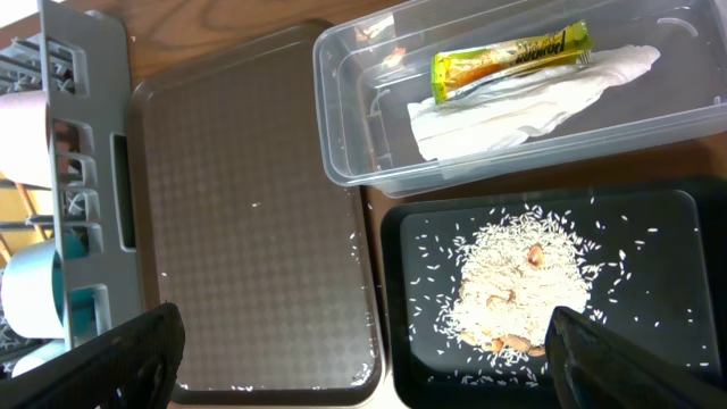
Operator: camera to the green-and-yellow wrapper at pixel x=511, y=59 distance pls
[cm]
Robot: About 31.8 cm.
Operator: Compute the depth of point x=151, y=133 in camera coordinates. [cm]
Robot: About 47.3 cm.
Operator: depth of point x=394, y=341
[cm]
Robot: About 35.9 cm.
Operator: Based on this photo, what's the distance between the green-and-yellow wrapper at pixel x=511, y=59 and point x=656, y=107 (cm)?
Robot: About 12.4 cm.
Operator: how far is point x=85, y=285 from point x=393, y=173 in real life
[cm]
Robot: About 36.3 cm.
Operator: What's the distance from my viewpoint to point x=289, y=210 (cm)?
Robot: About 40.9 cm.
